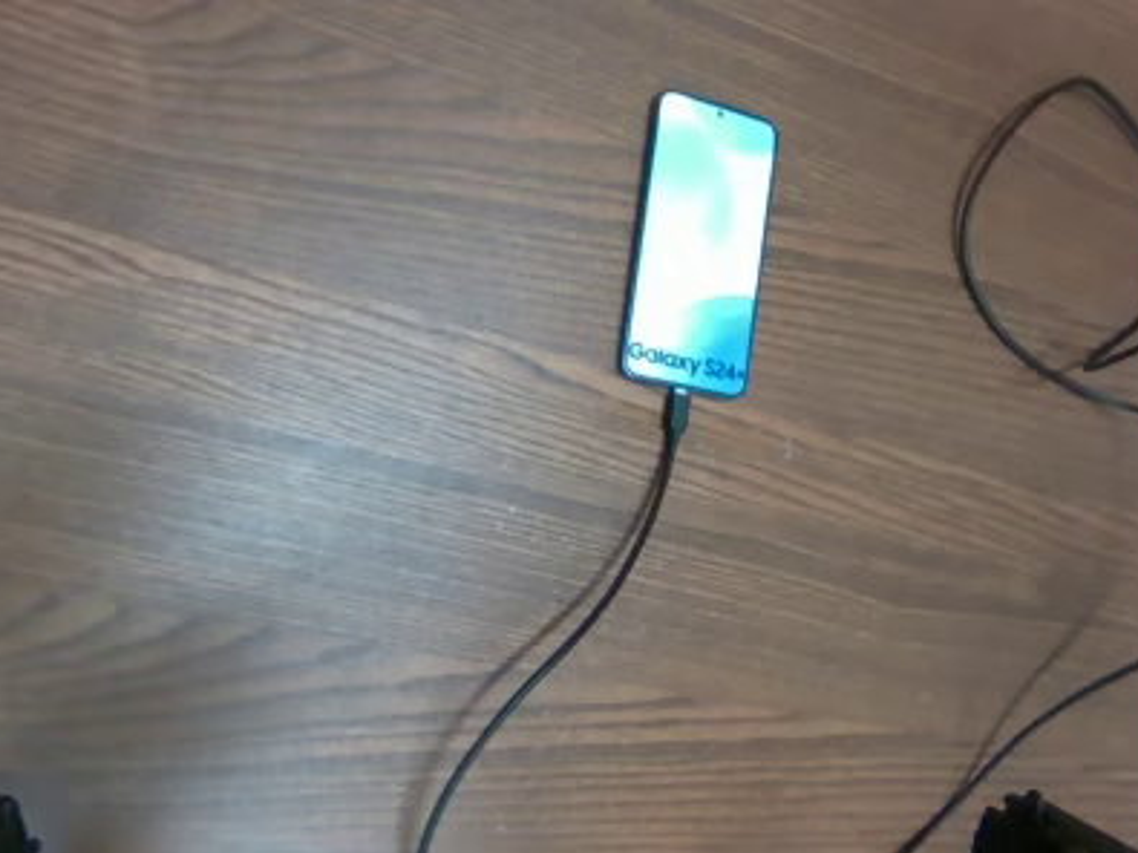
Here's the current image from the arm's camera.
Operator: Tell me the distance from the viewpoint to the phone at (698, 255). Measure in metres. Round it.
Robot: 0.50
